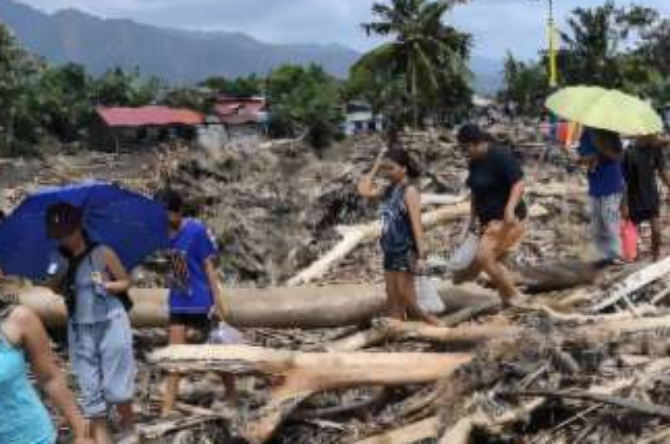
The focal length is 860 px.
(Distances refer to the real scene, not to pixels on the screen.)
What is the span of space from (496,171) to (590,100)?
48.1 inches

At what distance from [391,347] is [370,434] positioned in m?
1.37

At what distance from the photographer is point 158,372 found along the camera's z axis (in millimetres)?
7458

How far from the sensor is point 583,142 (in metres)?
7.70

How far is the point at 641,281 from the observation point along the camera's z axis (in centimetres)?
686

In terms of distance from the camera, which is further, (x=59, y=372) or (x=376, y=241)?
(x=376, y=241)

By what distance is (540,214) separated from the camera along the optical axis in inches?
494

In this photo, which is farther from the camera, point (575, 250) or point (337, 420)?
point (575, 250)

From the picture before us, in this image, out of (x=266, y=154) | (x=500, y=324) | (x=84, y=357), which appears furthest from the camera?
(x=266, y=154)

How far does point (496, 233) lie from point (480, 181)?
45cm

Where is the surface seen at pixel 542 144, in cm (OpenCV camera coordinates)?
(474, -176, 1927)

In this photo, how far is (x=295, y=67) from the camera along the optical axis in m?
63.3

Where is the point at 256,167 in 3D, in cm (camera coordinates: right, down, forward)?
(-156, -109, 1872)

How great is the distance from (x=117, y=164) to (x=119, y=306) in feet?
76.9

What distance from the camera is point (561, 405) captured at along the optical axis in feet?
16.3

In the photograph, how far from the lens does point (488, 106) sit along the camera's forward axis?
4823 cm

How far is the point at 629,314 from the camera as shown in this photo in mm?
6369

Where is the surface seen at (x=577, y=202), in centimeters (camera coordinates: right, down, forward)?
(383, -32, 1316)

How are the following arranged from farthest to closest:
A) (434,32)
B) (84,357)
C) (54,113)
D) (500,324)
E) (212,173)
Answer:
(54,113), (434,32), (212,173), (500,324), (84,357)

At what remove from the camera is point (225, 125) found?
4645cm

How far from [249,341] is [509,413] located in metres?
3.50

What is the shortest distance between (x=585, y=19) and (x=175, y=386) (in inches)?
1450

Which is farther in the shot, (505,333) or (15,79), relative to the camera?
(15,79)
